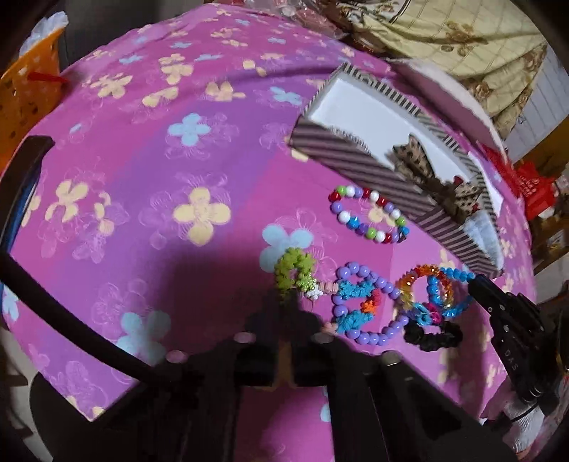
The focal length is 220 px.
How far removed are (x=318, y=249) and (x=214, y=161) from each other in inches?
4.13

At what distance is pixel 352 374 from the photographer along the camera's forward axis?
6.1 cm

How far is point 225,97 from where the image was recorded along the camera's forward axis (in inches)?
7.52

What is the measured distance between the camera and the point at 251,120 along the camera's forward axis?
0.19m

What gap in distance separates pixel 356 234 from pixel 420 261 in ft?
0.27

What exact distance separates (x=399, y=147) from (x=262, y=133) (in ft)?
0.48

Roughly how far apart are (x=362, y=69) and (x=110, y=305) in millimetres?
571

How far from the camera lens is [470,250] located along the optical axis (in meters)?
0.18

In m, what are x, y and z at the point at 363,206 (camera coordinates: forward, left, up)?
(0.186, -0.071, 0.029)

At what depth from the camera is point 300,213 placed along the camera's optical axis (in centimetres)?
16.4

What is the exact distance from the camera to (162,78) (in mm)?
172

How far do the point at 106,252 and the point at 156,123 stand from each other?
12.4 centimetres

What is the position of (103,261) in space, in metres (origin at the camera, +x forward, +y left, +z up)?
(0.108, 0.120, -0.015)

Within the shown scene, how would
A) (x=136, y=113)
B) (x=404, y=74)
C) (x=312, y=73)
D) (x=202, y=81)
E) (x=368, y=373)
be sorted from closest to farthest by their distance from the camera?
(x=368, y=373)
(x=136, y=113)
(x=202, y=81)
(x=312, y=73)
(x=404, y=74)

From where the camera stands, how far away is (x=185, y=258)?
0.13 metres

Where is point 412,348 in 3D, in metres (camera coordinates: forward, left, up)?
(0.148, -0.110, -0.095)

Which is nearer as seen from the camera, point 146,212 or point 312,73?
point 146,212

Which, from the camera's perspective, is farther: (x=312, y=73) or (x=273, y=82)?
(x=312, y=73)

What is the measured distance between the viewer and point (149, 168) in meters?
0.14

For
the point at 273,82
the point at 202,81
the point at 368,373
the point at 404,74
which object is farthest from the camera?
the point at 404,74

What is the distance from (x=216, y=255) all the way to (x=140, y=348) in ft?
0.26

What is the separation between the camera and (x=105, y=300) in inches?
3.93

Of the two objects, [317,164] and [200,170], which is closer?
[200,170]
